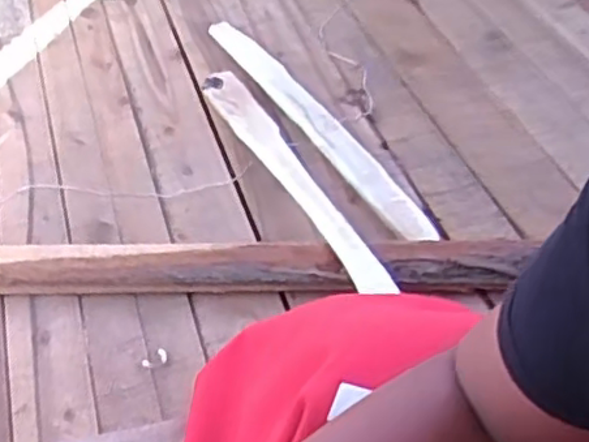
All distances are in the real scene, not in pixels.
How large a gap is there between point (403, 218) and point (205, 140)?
0.265 metres

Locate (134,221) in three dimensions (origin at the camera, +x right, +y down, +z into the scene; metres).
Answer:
(-0.173, 0.000, 0.824)

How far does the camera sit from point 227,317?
28.85 inches

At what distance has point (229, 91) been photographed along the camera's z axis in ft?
3.085

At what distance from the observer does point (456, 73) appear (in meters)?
1.020

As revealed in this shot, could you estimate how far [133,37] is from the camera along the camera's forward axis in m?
1.063

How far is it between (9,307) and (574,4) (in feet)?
2.943

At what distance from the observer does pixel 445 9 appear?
3.655ft

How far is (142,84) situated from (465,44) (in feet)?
1.479

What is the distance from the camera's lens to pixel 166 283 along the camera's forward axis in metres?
0.737

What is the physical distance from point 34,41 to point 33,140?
0.702 feet

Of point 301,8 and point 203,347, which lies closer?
point 203,347

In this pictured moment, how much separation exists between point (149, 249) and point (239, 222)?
0.369 feet

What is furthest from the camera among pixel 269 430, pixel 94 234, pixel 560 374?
pixel 94 234

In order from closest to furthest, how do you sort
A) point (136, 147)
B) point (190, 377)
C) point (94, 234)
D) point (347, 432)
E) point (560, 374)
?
point (560, 374) → point (347, 432) → point (190, 377) → point (94, 234) → point (136, 147)

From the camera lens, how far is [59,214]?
0.828 metres

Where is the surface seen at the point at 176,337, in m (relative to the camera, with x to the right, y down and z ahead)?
(-0.111, 0.108, 0.714)

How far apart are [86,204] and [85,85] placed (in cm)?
21.1

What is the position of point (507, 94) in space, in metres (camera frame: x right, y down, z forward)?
(0.275, -0.163, 0.991)

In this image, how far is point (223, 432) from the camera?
0.568 m

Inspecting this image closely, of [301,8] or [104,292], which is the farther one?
[301,8]

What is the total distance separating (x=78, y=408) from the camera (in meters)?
0.657

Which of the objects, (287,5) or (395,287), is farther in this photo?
(287,5)
